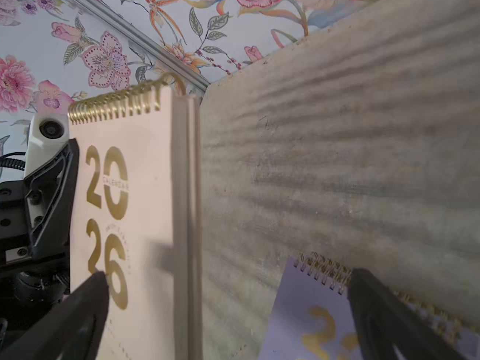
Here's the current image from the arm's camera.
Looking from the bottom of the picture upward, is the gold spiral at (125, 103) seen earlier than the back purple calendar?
no
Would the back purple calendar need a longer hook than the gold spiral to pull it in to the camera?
yes
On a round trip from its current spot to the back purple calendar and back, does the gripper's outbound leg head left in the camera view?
no
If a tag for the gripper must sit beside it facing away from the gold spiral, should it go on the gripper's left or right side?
right
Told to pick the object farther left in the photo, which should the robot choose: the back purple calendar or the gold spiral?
the gold spiral
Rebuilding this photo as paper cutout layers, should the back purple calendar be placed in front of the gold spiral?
no
